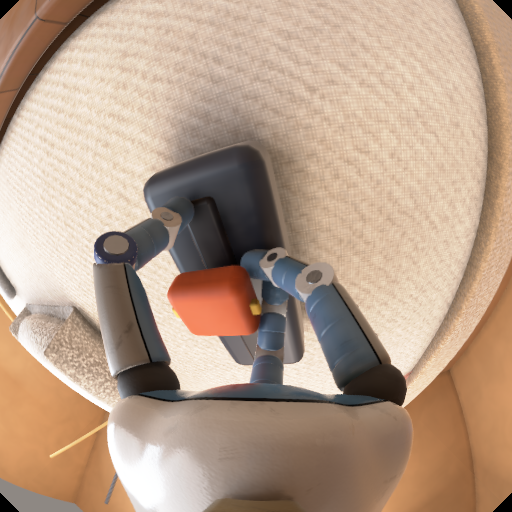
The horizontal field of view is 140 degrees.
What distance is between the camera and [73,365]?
0.301 meters

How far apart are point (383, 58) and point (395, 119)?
0.195 feet

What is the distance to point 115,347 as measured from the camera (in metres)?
0.045

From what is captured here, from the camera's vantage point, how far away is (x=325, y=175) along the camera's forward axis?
17.1 centimetres

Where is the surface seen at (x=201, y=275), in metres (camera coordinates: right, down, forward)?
(-0.032, 0.011, 0.120)

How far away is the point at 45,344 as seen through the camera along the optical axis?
0.307 metres

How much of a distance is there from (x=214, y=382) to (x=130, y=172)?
49.3 centimetres

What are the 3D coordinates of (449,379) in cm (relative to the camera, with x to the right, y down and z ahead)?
(199.2, 127.2, 122.5)

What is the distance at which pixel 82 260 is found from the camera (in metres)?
0.273

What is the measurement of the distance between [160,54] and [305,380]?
57.4 centimetres

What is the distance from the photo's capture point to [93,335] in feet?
1.273

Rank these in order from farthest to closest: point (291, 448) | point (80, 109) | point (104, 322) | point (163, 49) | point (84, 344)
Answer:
point (84, 344), point (80, 109), point (163, 49), point (104, 322), point (291, 448)

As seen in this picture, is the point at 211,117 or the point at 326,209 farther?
the point at 326,209

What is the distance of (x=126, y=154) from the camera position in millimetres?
174

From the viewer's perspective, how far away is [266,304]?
0.132 metres

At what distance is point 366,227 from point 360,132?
0.094 meters

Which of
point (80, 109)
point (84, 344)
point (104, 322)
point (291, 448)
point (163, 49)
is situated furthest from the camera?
point (84, 344)

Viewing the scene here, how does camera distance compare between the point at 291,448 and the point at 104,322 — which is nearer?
the point at 291,448

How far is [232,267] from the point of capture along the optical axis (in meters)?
0.119

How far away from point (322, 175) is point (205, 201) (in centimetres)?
11.0

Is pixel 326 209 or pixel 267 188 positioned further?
pixel 326 209

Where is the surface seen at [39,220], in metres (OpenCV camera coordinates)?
(-0.404, -0.066, 0.238)

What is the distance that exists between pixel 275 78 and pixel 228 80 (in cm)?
3.9
